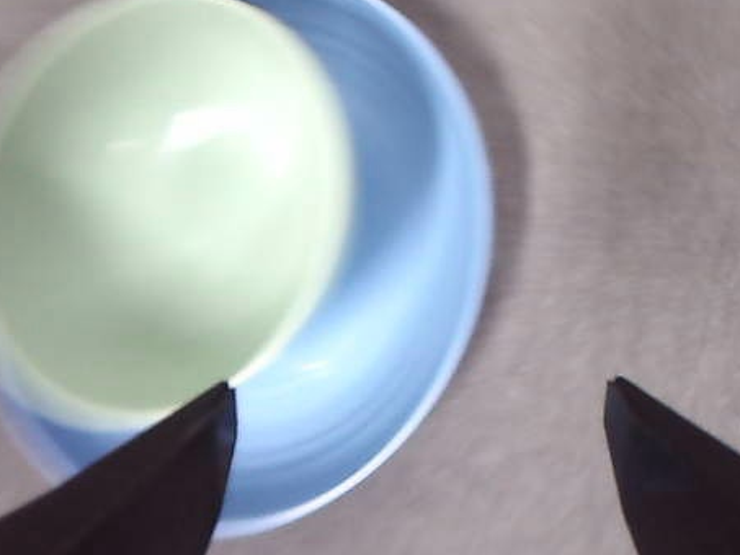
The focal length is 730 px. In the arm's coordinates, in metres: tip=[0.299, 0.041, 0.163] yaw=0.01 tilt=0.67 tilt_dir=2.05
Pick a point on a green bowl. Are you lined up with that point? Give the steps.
Green bowl: at (154, 199)
Where the gripper would land if it went straight down: (553, 398)
Gap right in the picture ≈ -0.155 m
Gap up in the picture ≈ 0.076 m
Picture right, in the arm's axes = (cos(yaw), sin(yaw)) = (cos(0.01), sin(0.01)) = (1.000, 0.010)
Picture up, in the arm's axes = (-sin(yaw), cos(yaw)) = (-0.010, 1.000)
Move = gap right × picture right + gap up × picture up = -0.155 × (1.000, 0.010) + 0.076 × (-0.010, 1.000) = (-0.156, 0.074) m
Target = tip + move = (0.299, 0.041) + (-0.156, 0.074) = (0.143, 0.115) m
Distance to move = √((-0.156)² + 0.074²) = 0.173 m
Lined up (within 0.02 m)? 0.173 ≥ 0.02, so no
